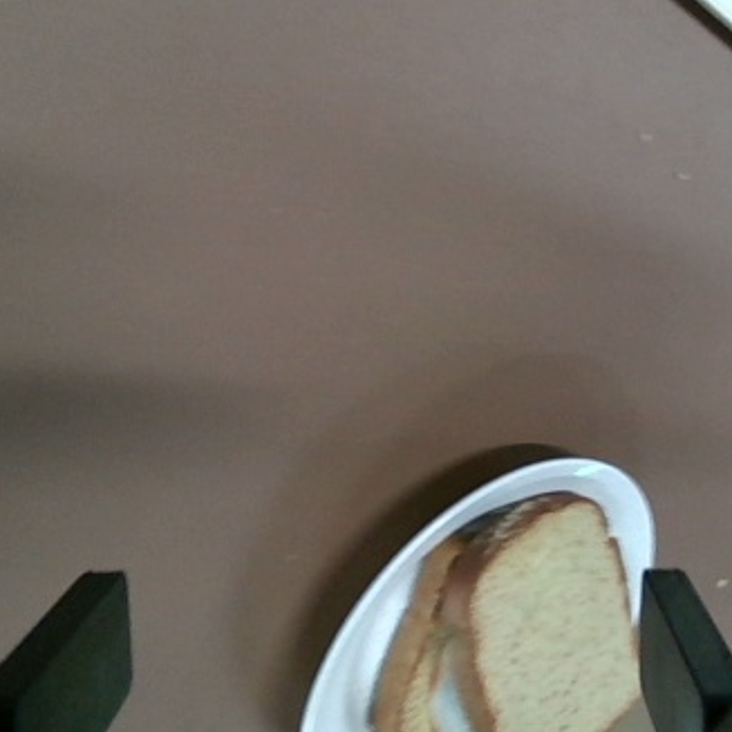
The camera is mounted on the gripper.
Left or right: which way must the jaws travel to line up with the top slice at (551, 657)? Answer: right
Where in the image can you see a plate? Answer: (370, 657)
